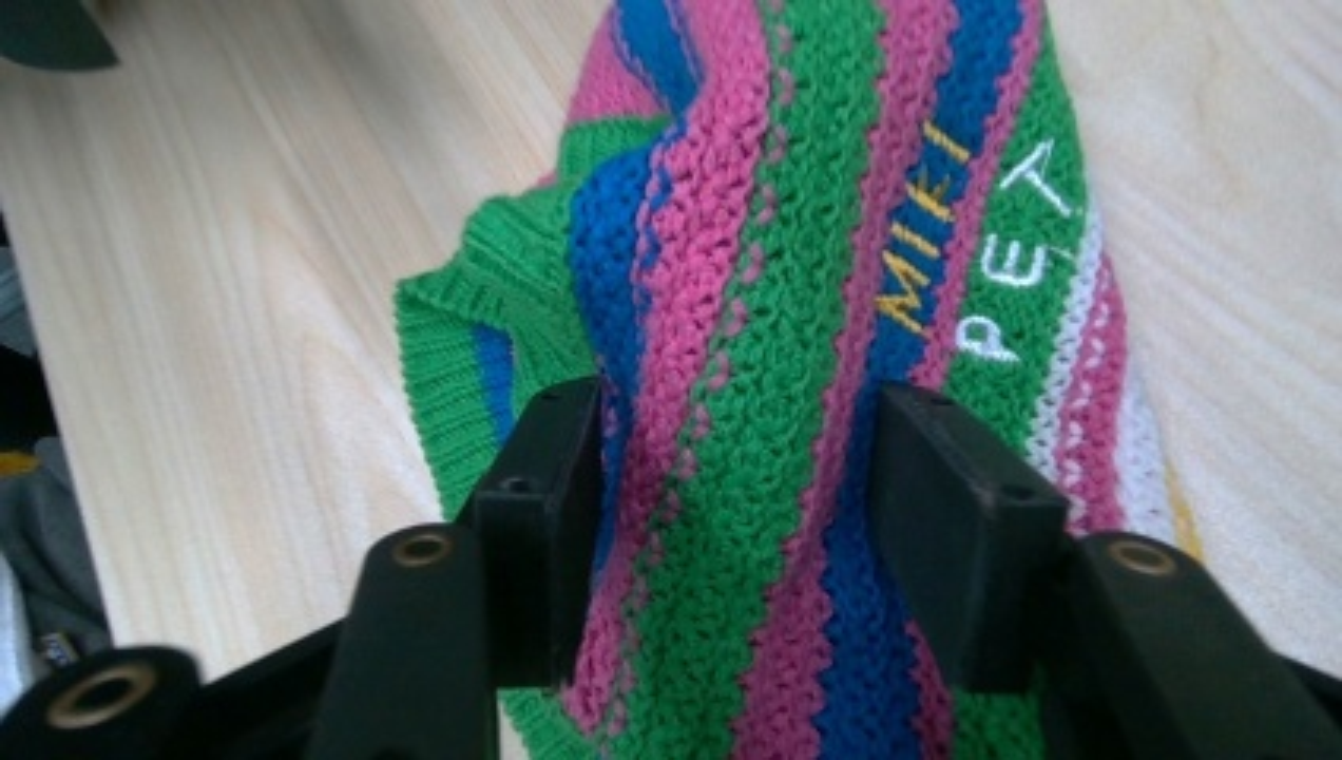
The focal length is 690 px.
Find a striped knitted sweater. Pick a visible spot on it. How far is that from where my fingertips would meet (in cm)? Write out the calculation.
Where the fingertips would meet: pixel (724, 420), depth ≈ 11.2 cm
Striped knitted sweater: pixel (802, 232), depth ≈ 8.4 cm
Forward = object depth − fingertip depth = 8.4 − 11.2 = -2.8 cm
Right of the fingertips ≈ 0.7 cm
Down from the fingertips ≈ -2.5 cm
Total distance = √(forward² + right² + down²) = √((-2.8)² + 0.7² + (-2.5)²) = 3.8 cm
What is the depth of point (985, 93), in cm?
9.6
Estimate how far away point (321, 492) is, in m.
0.15
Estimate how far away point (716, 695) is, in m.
0.08
